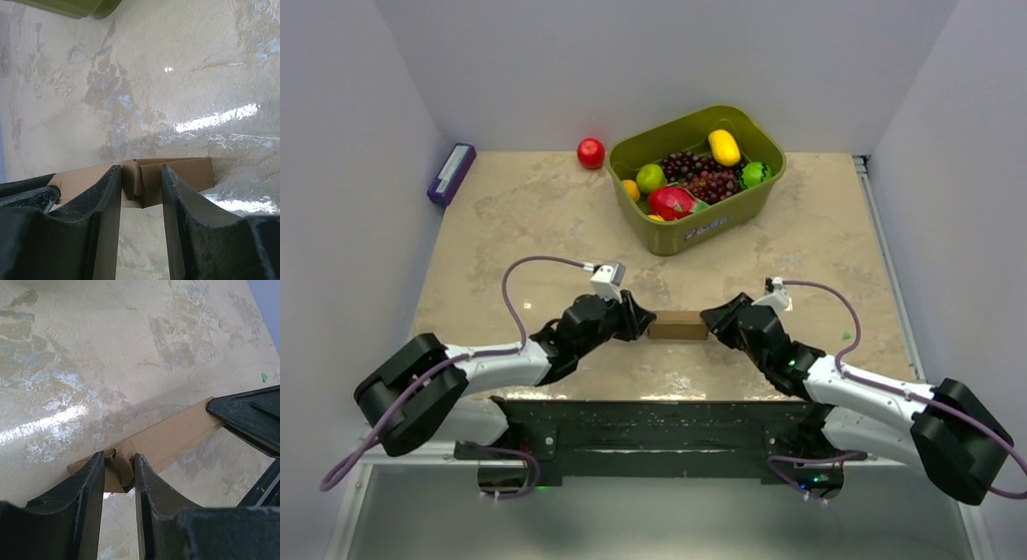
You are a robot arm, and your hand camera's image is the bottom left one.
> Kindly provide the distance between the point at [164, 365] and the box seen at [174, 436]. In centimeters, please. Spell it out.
sixteen centimetres
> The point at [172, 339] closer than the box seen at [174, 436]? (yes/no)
no
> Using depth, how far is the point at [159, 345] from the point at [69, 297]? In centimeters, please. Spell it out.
thirteen centimetres
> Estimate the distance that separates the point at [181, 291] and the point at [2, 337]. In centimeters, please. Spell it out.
thirty centimetres
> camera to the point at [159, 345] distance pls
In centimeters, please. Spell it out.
thirty-one centimetres
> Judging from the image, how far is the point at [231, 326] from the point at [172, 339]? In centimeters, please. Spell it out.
nineteen centimetres
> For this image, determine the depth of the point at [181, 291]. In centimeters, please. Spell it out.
thirty-eight centimetres
